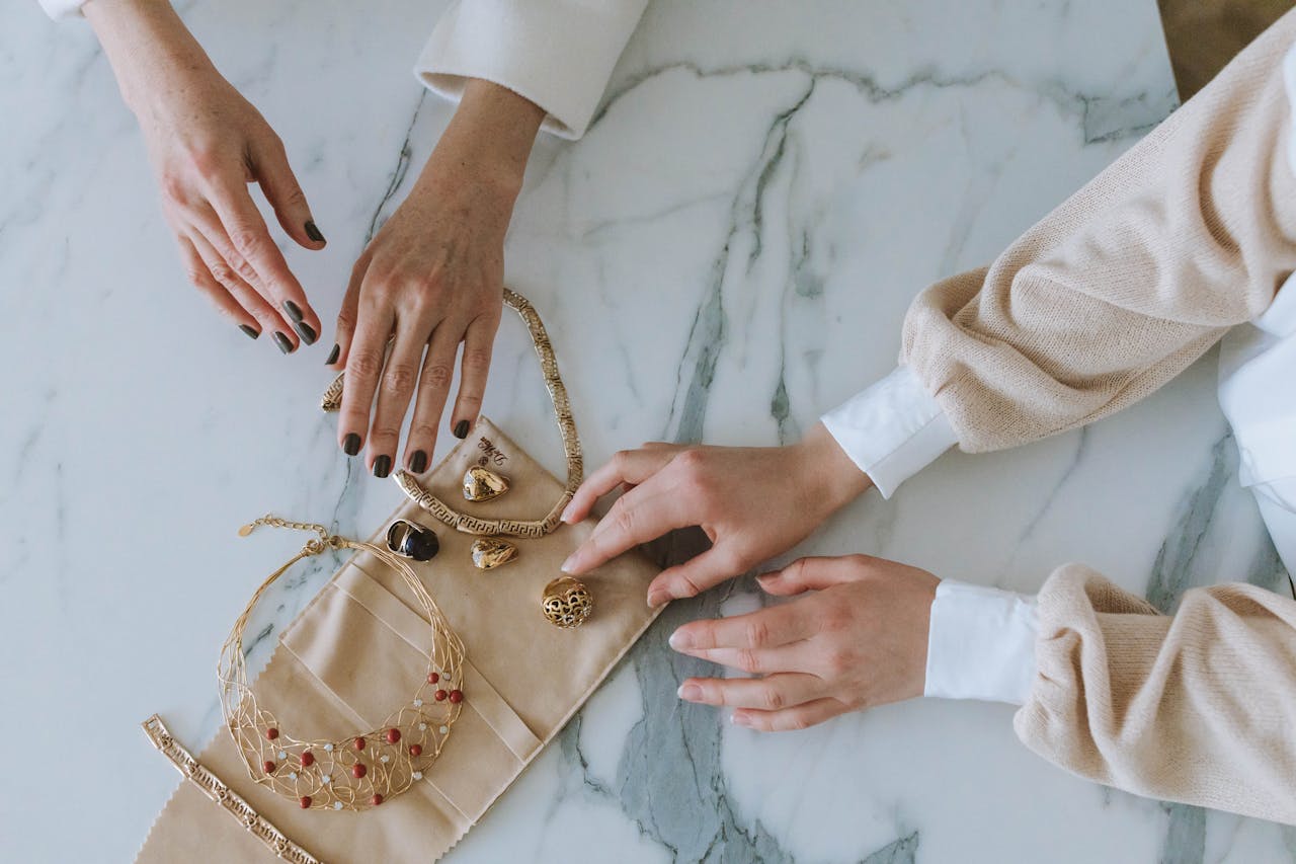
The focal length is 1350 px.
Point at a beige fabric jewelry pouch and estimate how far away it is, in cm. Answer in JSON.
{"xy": [389, 666], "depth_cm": 71.6}
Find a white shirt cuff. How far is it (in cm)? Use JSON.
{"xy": [892, 429], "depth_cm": 71.6}
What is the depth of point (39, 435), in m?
0.78
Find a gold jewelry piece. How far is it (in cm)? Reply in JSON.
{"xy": [357, 753], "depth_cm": 70.1}
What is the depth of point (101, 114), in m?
0.85
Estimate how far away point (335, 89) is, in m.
0.84
